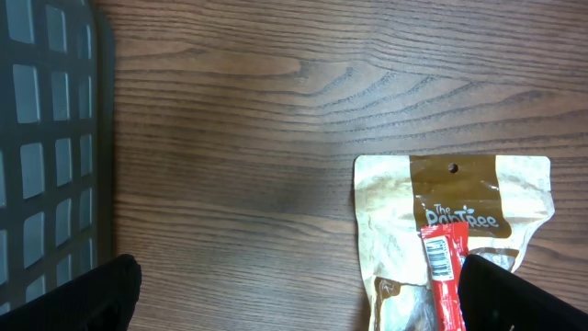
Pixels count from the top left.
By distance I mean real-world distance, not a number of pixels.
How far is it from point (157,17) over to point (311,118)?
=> 14.0cm or so.
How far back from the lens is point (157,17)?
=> Its depth is about 22.4cm.
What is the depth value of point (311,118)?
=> About 23.6cm from the camera.
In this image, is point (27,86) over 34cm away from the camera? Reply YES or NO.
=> NO
